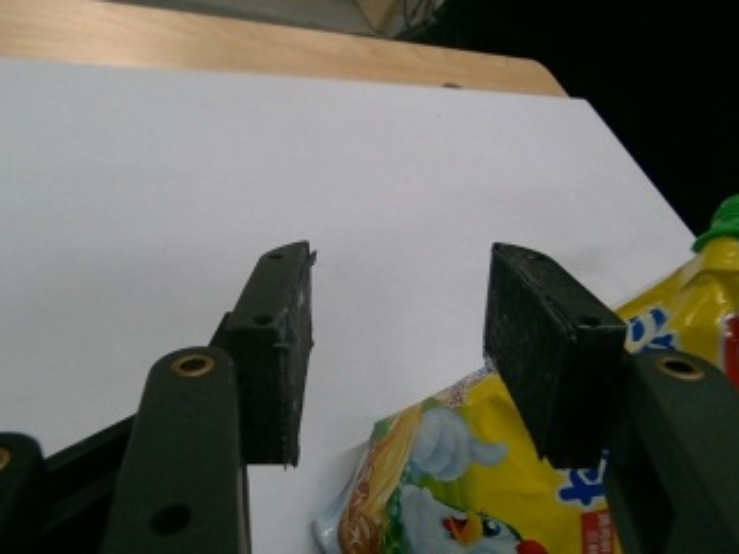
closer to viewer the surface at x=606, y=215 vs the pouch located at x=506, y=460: the pouch located at x=506, y=460
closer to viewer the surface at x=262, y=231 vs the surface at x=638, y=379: the surface at x=638, y=379
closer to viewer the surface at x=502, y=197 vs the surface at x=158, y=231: the surface at x=158, y=231
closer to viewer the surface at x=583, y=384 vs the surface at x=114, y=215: the surface at x=583, y=384
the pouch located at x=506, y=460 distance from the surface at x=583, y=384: 98 mm
